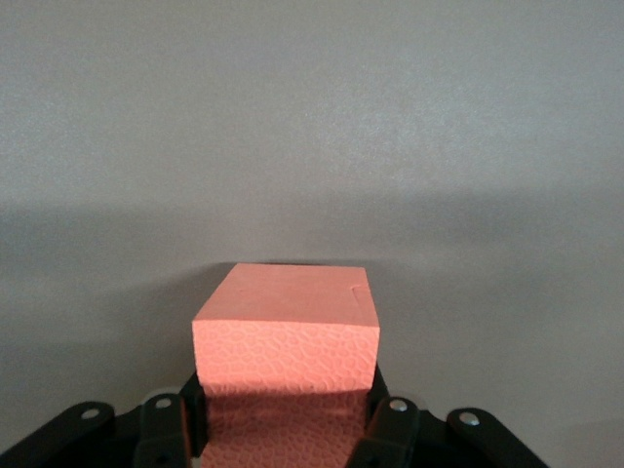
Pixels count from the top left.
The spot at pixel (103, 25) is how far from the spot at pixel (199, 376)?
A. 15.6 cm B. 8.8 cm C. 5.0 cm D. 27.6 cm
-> A
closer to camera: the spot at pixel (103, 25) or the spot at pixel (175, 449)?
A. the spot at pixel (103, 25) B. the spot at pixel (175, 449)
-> B
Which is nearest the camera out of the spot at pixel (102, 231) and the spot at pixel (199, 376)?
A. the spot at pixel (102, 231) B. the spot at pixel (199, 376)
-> B
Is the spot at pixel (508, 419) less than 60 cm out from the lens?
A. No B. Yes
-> B
